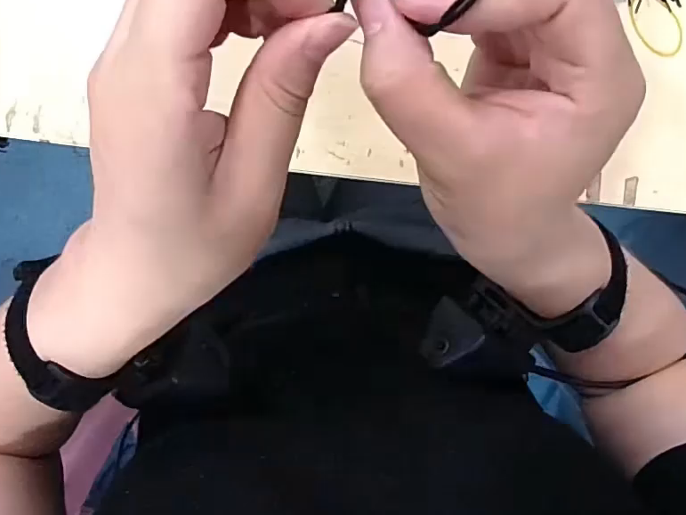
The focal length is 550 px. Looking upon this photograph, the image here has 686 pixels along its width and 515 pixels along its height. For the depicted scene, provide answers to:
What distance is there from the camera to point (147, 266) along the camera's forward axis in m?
0.15

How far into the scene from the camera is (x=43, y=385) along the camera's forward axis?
7.83 inches

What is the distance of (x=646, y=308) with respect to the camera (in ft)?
0.88

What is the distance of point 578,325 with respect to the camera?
22.7cm

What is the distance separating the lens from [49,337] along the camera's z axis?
0.614ft

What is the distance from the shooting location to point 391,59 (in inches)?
5.00

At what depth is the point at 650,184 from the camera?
31.3 cm
